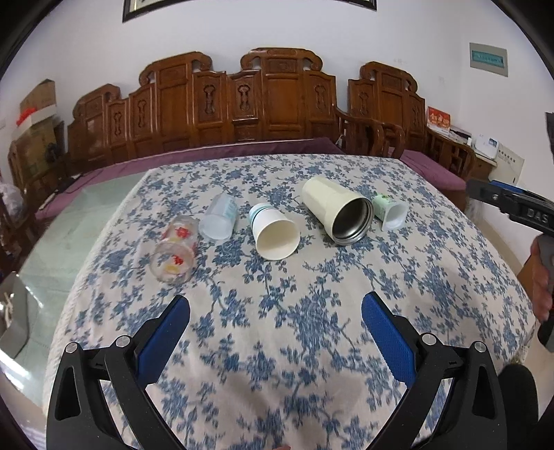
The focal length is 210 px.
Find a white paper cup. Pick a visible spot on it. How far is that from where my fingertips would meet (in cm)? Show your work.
Where the fingertips would meet: at (276, 290), depth ≈ 13.1 cm
White paper cup: at (274, 232), depth ≈ 31.2 cm
Ahead = object depth - fingertip depth = 31.2 - 13.1 = 18.1 cm
Right of the fingertips ≈ -0.3 cm
Down from the fingertips ≈ -3.8 cm
Distance = sqrt(ahead^2 + right^2 + down^2) = sqrt(18.1^2 + (-0.3)^2 + (-3.8)^2) = 18.5 cm
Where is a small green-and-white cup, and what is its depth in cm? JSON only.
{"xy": [391, 212], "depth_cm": 39.3}
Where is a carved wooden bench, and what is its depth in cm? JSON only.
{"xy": [242, 104], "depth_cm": 113.2}
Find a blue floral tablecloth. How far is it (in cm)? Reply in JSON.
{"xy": [311, 329], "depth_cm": 24.3}
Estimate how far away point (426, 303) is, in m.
0.257
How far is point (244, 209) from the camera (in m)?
0.438
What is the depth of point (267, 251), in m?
0.322
